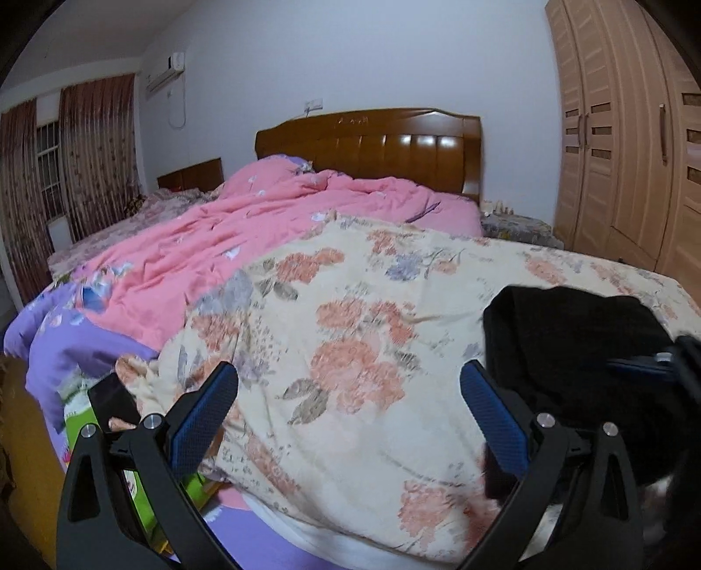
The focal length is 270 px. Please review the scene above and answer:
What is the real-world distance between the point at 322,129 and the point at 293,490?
2127mm

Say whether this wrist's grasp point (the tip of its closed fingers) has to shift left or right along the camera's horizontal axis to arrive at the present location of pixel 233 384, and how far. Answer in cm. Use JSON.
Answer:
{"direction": "left", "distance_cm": 5.0}

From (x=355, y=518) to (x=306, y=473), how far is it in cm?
5.3

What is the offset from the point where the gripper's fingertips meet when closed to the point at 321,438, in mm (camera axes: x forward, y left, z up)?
(70, 23, -91)

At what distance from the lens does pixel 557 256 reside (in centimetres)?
46.7

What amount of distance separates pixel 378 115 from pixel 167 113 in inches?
112.34

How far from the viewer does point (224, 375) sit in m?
0.098

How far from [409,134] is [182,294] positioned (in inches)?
65.78

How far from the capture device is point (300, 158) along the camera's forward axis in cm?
177.2

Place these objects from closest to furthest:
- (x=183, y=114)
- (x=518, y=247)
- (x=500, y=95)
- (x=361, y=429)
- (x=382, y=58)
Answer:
(x=361, y=429) < (x=518, y=247) < (x=500, y=95) < (x=382, y=58) < (x=183, y=114)

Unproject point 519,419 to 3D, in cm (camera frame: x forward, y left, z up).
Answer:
(6.7, -5.5, -4.2)

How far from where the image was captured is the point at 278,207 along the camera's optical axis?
1.101 m

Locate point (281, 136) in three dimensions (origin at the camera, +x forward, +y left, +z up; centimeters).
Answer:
(193.0, 56.2, 125.8)

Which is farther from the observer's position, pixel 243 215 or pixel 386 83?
pixel 386 83

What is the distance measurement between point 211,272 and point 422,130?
160.1 cm

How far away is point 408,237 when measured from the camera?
1.972 feet

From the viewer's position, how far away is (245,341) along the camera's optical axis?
0.302 m

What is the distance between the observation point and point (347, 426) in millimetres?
211

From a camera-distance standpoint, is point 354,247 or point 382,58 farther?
point 382,58

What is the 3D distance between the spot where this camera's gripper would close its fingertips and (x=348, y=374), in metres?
0.144

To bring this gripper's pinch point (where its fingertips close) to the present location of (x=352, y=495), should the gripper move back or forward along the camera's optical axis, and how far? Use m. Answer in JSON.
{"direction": "forward", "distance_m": 0.027}

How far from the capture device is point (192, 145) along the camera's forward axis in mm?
2426

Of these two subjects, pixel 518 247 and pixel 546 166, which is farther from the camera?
pixel 546 166

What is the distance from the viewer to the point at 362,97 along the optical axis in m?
1.631

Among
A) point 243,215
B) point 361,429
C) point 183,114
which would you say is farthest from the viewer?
point 183,114

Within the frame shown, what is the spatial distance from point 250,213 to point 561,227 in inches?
73.09

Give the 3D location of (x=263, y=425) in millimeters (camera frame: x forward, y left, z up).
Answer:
(204, 74, -119)
